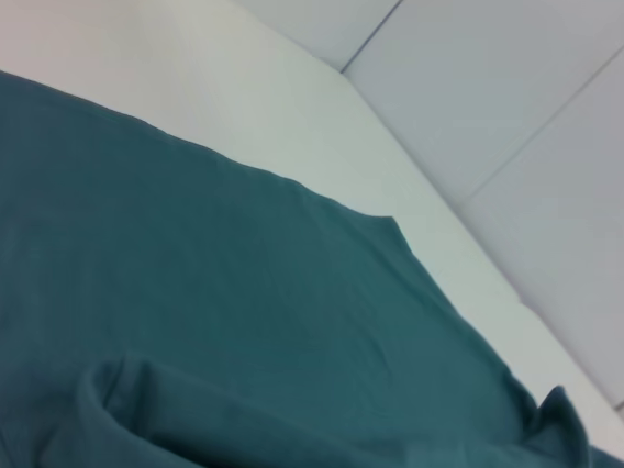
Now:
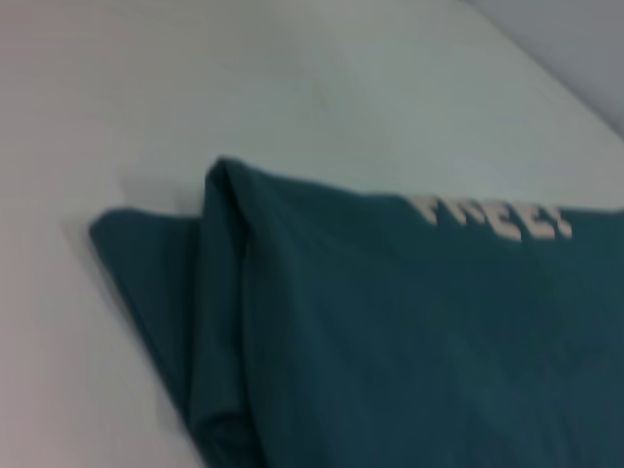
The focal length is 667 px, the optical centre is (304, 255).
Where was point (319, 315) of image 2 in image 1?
[140, 307]
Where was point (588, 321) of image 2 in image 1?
[390, 358]
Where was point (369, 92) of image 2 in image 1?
[235, 135]
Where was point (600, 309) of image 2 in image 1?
[403, 350]
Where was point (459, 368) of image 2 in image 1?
[264, 374]
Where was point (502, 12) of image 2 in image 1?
[374, 96]
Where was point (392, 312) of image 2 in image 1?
[212, 318]
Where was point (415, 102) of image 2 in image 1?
[277, 152]
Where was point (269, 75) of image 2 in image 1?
[140, 98]
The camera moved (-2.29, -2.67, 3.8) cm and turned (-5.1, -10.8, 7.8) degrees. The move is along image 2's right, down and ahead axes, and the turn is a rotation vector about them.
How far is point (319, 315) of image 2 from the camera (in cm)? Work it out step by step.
In image 1: (140, 307)
Lens distortion: small
Corrected for the turn = (140, 307) rotated by (5.1, 10.8, -7.8) degrees = (273, 260)
Parallax in y = 260 − 315 = -55 px
Pixels from centre = 260 − 255 = 5 px
Depth = (focal length × move down − pixels from centre × move ahead) ÷ parallax = (667 × (-2.67) − 5 × 3.8) ÷ (-55) = (-1780.89 − 19) ÷ (-55) = -1799.89 ÷ (-55) = 32.7 cm
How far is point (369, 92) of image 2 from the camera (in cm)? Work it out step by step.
In image 1: (235, 135)
Lens distortion: small
Corrected for the turn = (235, 135) rotated by (5.1, 10.8, -7.8) degrees = (341, 75)
Parallax in x = 341 − 369 = -28 px
Pixels from centre = 341 − 304 = 37 px
Depth = (focal length × move right − pixels from centre × move ahead) ÷ parallax = (667 × (-2.29) − 37 × 3.8) ÷ (-28) = (-1527.43 − 140.6) ÷ (-28) = -1668.03 ÷ (-28) = 59.6 cm
